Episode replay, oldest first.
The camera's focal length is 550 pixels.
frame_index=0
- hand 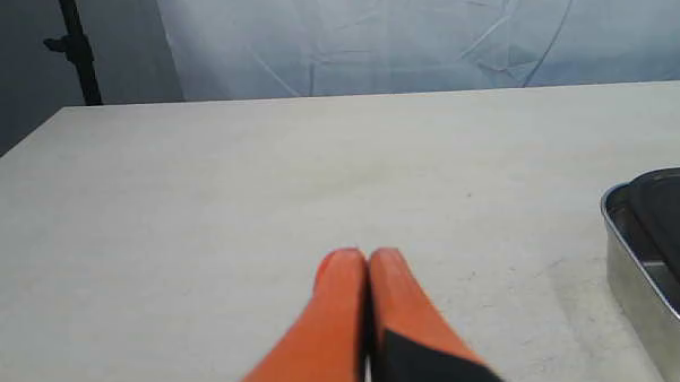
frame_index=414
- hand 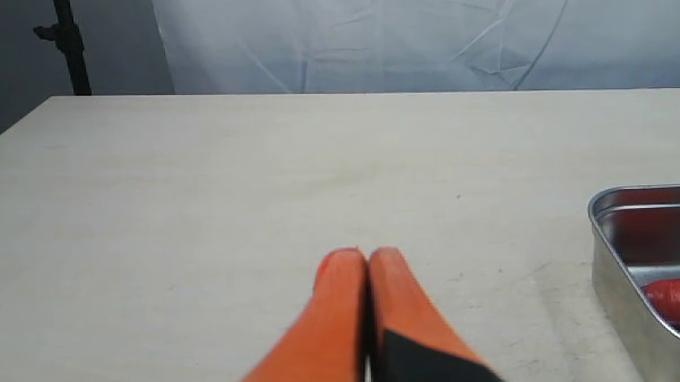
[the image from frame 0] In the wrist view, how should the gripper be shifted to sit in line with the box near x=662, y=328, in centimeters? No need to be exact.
right: 16 centimeters, down: 12 centimeters

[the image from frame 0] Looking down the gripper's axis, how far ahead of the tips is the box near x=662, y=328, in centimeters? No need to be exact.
14 centimeters

